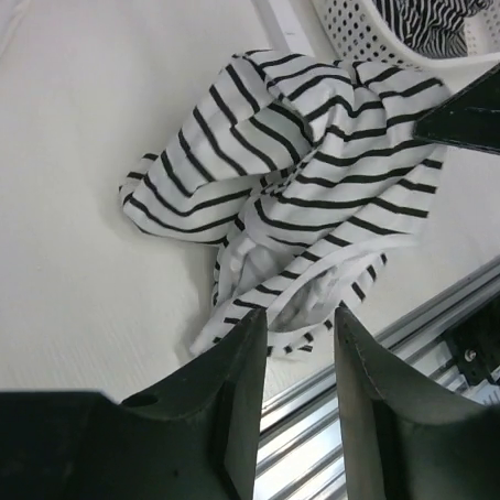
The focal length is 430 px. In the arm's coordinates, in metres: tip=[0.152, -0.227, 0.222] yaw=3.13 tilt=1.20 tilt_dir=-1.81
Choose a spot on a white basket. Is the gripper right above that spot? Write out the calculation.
White basket: pixel (360, 35)
Where the gripper would land: (160, 354)
Error right in the image ≈ 0.156 m
Error up in the image ≈ 0.318 m
Image right, in the arm's axes = (cos(yaw), sin(yaw)) = (cos(3.13), sin(3.13)) = (-1.000, 0.012)
Image up, in the arm's axes = (-sin(yaw), cos(yaw)) = (-0.012, -1.000)
Move = error right · image right + error up · image up = 0.156 · (-1.000, 0.012) + 0.318 · (-0.012, -1.000) = (-0.160, -0.316) m
Target = tip + move = (0.152, -0.227) + (-0.160, -0.316) = (-0.008, -0.543) m
Length of the move = √((-0.160)² + (-0.316)²) = 0.354 m
Lined up (within 0.02 m)? 0.354 ≥ 0.02, so no
